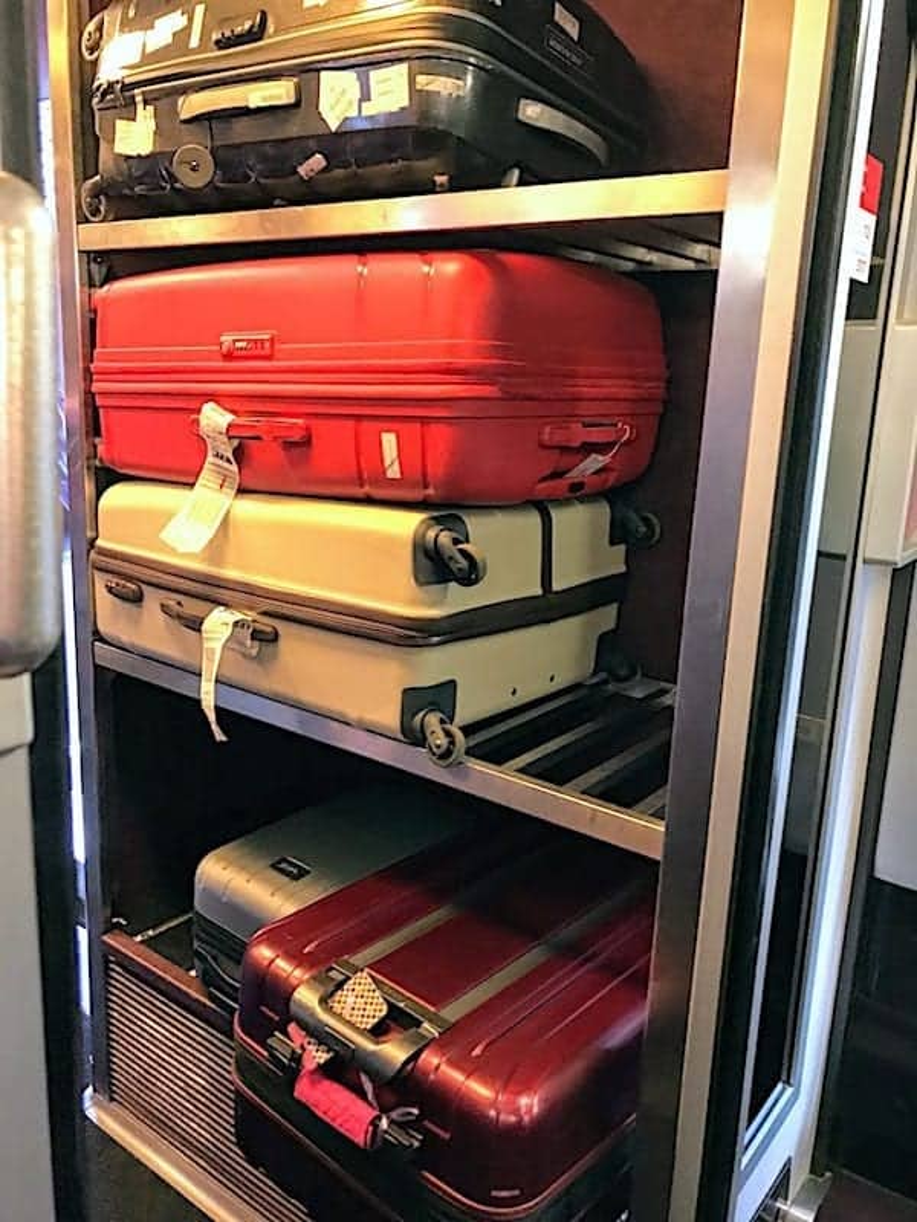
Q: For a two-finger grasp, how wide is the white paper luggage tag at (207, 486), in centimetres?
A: Approximately 5.3 centimetres.
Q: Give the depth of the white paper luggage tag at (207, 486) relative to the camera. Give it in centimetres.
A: Approximately 219.0 centimetres.
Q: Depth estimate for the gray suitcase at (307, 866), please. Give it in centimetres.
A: Approximately 235.6 centimetres.
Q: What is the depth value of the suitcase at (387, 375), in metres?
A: Approximately 1.976 metres.
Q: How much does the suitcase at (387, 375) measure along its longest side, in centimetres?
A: Approximately 69.3 centimetres.
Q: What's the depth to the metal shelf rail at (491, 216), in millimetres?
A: Approximately 1915 millimetres.
